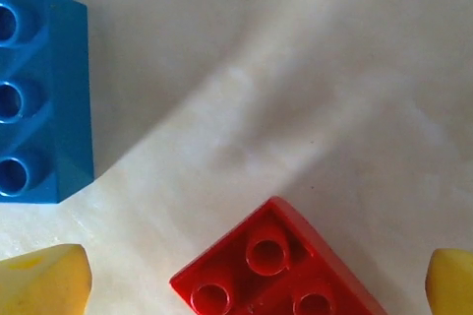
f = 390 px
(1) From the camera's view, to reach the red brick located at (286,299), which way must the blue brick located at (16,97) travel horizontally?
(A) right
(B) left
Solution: (A) right
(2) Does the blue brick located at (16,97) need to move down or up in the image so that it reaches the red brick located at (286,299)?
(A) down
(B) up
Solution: (A) down
